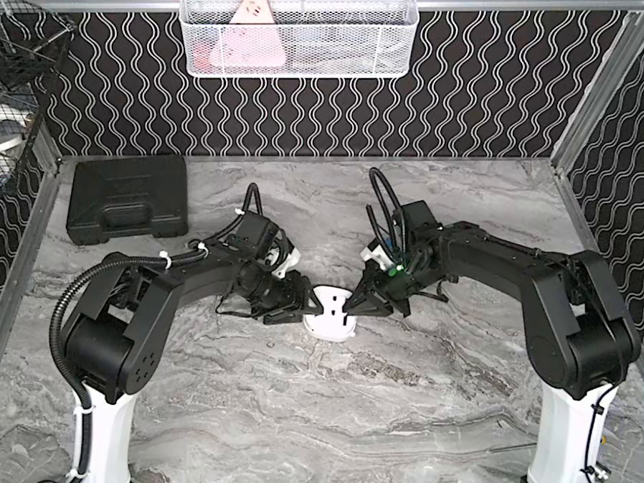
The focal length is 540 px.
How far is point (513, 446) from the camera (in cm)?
84.0
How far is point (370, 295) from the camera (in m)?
0.862
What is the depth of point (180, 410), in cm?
88.0
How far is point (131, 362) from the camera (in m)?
0.533
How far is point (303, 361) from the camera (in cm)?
92.7
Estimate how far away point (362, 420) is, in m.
0.868
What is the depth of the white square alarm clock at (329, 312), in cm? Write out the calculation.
Opposite edges: (329, 285), (329, 340)
Actual span ≈ 9.7 cm
Span in pixels = 340 − 285 = 55 px
Depth = focal length × actual span ÷ span in pixels = 540 × 9.7 ÷ 55 = 95.2 cm
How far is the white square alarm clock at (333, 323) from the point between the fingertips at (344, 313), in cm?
2.8
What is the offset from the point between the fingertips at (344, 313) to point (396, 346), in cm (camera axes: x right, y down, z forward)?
9.1, 5.7, -0.5
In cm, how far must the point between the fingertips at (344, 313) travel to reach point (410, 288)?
14.4
